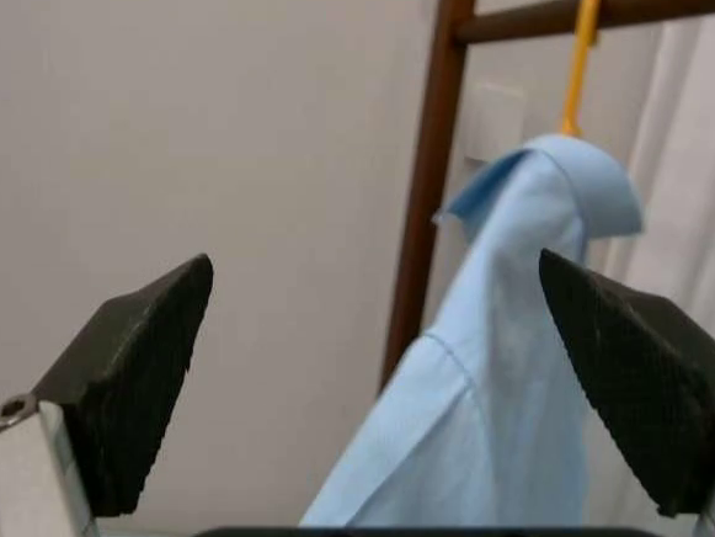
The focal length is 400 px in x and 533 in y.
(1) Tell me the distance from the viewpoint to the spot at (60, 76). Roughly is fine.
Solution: About 49 centimetres.
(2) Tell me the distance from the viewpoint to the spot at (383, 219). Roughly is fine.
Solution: Maybe 61 centimetres.
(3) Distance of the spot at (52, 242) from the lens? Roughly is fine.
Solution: Somewhere near 54 centimetres.
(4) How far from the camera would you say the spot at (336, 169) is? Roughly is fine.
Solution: It's 59 centimetres away.
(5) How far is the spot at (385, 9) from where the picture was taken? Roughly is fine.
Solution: 55 centimetres or so.
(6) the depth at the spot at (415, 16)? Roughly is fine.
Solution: The camera is 56 centimetres from the spot at (415, 16).
